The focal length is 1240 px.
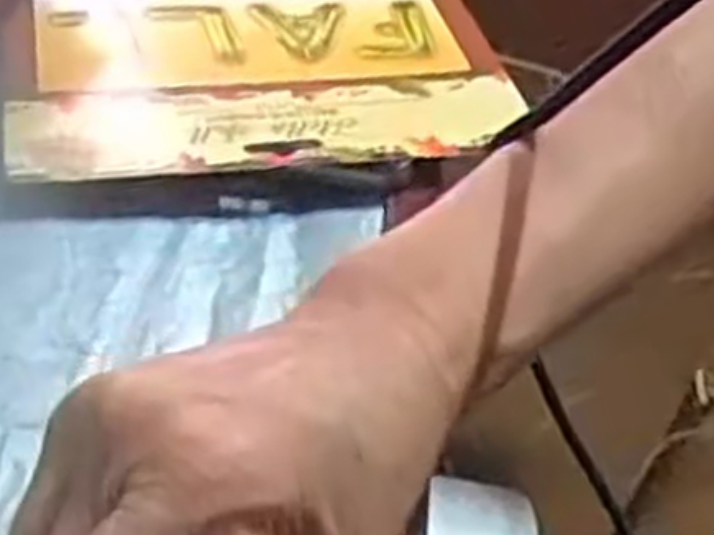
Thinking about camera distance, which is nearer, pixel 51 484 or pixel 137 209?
pixel 51 484

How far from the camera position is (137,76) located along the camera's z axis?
1.543 feet

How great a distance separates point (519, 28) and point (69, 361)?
1162mm

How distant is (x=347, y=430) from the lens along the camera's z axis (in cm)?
27.2

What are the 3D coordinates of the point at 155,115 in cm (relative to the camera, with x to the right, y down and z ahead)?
(-7.4, -5.6, 45.2)

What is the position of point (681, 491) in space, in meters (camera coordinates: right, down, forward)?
(0.278, 0.192, 1.091)

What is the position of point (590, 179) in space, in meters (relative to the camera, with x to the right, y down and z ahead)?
(0.064, -0.024, 0.342)

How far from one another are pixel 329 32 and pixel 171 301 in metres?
0.158

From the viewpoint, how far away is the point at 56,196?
1.409 ft

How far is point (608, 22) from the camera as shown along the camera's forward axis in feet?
4.925

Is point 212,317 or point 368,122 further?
point 368,122

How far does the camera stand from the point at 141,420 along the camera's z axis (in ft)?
0.823

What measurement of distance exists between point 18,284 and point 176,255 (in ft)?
0.174

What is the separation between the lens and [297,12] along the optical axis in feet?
1.713

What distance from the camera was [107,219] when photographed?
42.8cm

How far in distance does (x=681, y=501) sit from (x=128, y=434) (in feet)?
3.015

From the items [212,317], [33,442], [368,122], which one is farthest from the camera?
[368,122]

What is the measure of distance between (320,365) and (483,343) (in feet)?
0.149

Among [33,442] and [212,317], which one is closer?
[33,442]

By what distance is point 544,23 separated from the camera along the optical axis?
4.822ft

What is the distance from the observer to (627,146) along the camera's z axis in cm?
35.1

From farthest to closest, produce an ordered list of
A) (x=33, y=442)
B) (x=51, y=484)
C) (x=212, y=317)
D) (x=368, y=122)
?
(x=368, y=122) > (x=212, y=317) > (x=33, y=442) > (x=51, y=484)

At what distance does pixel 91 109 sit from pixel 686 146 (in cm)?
21.5
